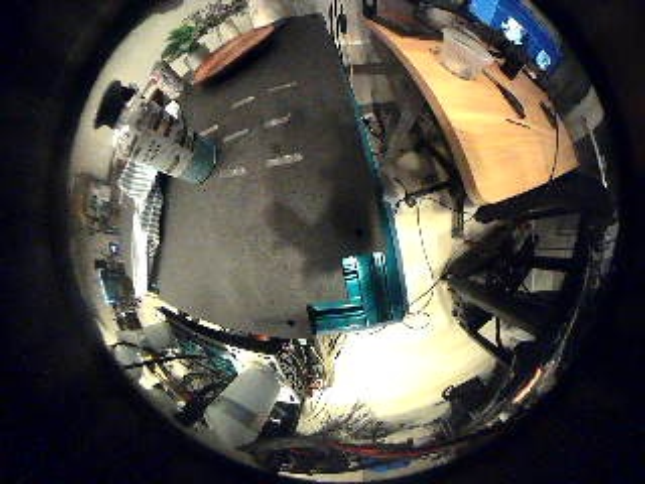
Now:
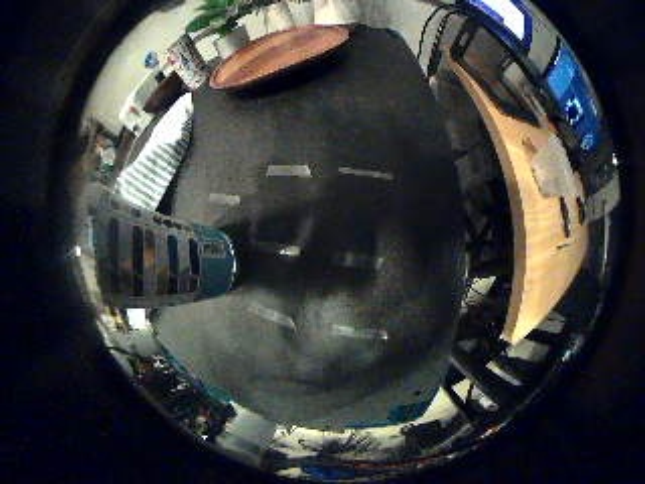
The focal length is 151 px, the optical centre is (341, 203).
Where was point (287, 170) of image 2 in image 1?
[242, 102]
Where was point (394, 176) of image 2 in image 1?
[297, 83]
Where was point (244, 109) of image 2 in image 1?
[215, 91]
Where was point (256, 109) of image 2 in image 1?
[222, 89]
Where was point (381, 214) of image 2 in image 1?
[290, 99]
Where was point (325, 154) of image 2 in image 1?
[261, 88]
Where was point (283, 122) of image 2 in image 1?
[239, 85]
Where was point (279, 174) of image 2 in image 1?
[238, 105]
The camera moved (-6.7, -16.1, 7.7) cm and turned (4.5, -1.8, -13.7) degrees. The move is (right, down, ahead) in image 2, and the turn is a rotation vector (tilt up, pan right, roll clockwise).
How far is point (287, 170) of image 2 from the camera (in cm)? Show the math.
In image 1: (242, 102)
Lens distortion: too large to triangulate
Depth ≈ 14.3 cm
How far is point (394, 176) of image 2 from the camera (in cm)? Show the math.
In image 1: (297, 83)
Lens distortion: too large to triangulate
Depth ≈ 13.5 cm
